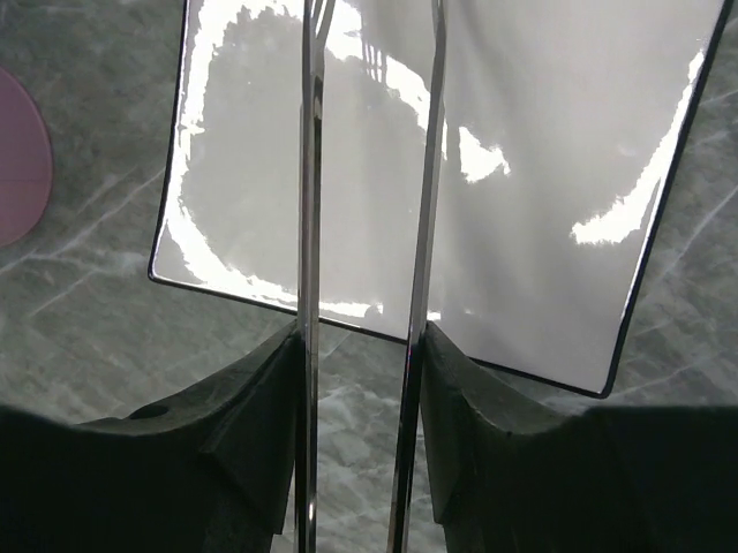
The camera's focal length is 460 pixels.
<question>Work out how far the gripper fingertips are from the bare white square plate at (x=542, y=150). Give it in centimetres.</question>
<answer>10.6 cm</answer>
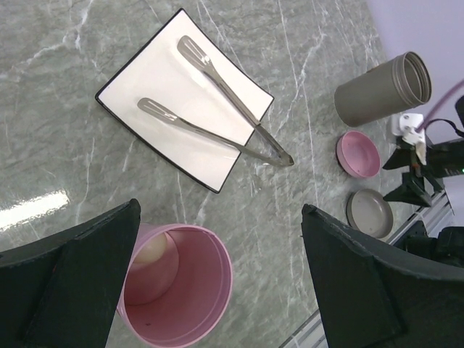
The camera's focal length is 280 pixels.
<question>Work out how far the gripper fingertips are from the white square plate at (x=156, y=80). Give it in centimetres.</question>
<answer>32.8 cm</answer>
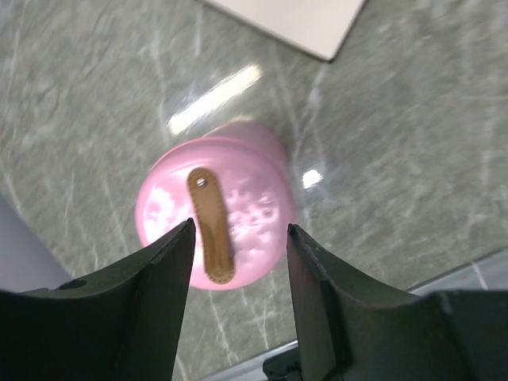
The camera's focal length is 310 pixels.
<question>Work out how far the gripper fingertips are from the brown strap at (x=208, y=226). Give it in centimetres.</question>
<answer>5.2 cm</answer>
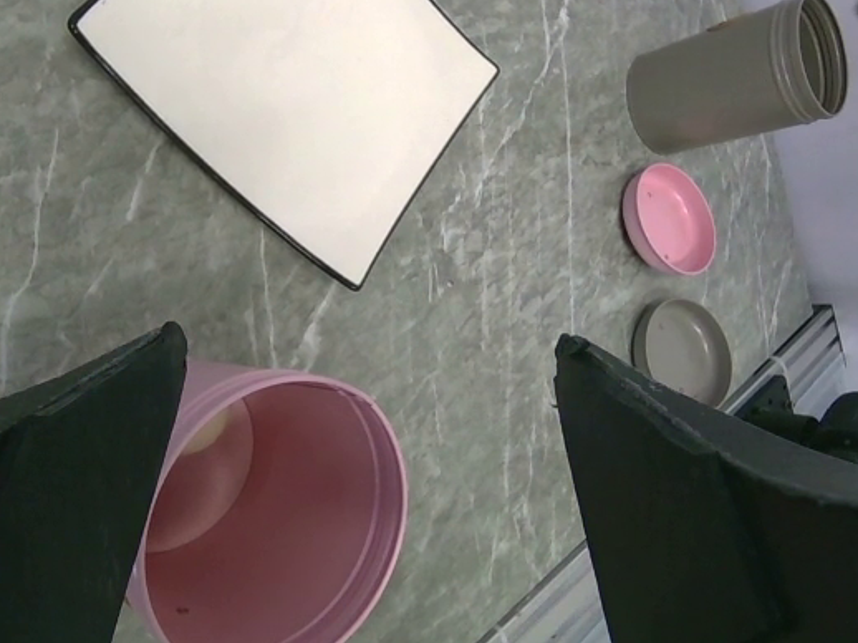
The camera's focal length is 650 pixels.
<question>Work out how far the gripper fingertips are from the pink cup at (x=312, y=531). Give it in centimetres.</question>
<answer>18.3 cm</answer>
